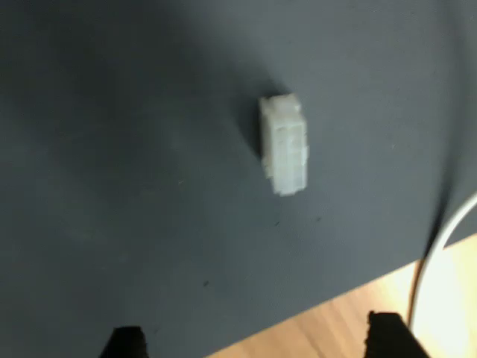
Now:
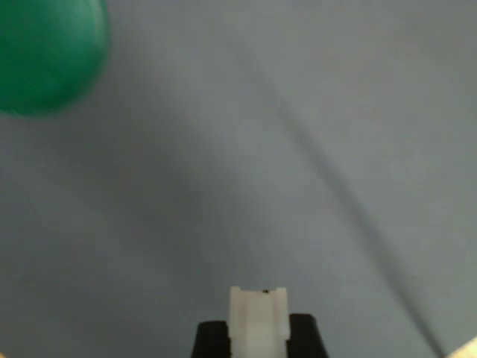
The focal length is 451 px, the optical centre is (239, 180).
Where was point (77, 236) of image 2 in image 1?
out of view
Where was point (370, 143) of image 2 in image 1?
out of view
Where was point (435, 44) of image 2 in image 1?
out of view
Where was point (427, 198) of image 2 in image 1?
[319, 47]
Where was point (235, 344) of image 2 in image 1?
moved
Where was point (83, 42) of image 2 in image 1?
out of view
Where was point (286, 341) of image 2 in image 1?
on the gripper
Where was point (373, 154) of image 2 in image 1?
out of view
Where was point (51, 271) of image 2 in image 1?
out of view
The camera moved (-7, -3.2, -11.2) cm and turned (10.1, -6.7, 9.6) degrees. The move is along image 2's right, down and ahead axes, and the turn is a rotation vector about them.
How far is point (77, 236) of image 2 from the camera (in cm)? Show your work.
In image 1: out of view, so can't triangulate
Depth ≈ 25.6 cm
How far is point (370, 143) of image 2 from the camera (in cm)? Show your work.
In image 1: out of view, so can't triangulate
Depth ≈ 25.0 cm
